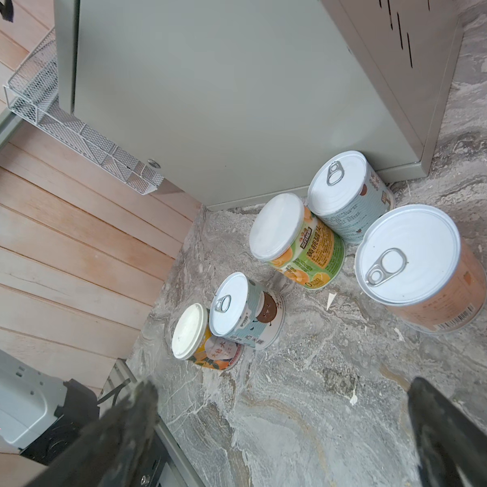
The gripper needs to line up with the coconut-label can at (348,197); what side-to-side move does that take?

7.0 cm to the right

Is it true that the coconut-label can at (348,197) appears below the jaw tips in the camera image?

no

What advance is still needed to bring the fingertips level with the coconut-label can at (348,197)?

~19.2 cm

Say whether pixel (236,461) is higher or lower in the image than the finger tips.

lower

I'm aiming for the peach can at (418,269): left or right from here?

right

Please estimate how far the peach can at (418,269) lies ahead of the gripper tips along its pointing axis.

~9.2 cm

